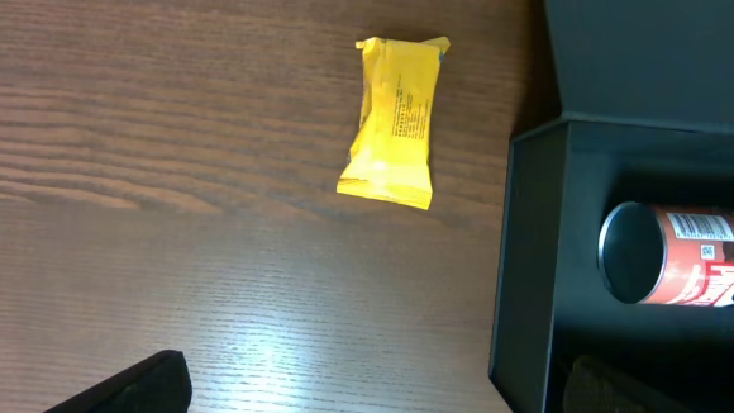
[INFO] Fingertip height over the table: 21 cm
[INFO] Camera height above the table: 30 cm
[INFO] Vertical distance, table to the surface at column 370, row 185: 2 cm
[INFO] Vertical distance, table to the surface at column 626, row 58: 6 cm
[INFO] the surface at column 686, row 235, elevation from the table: 6 cm
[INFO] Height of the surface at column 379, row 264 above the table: 0 cm
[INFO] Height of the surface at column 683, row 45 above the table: 6 cm
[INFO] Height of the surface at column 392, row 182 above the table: 2 cm
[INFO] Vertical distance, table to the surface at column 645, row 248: 5 cm
